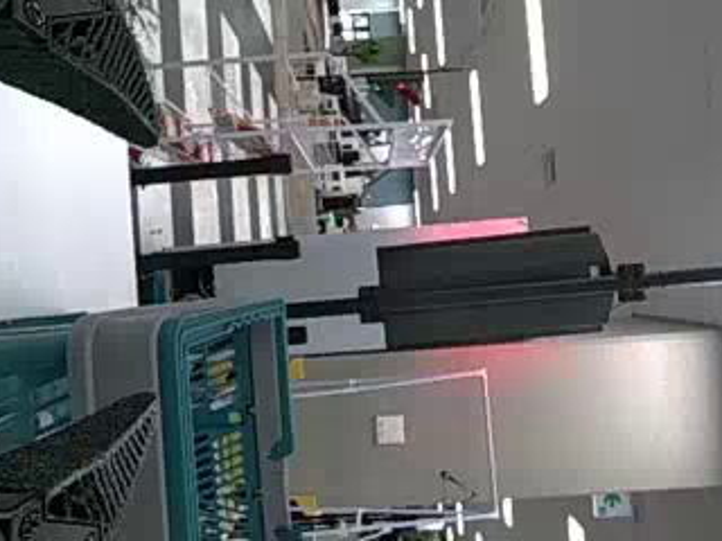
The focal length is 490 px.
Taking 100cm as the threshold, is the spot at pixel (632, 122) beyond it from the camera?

Yep

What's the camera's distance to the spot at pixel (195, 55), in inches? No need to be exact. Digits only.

135

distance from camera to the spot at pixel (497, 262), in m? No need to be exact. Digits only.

1.53

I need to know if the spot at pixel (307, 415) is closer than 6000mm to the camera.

Yep

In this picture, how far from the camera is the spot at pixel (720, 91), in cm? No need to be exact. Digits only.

223

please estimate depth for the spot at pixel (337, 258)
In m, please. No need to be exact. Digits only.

2.30

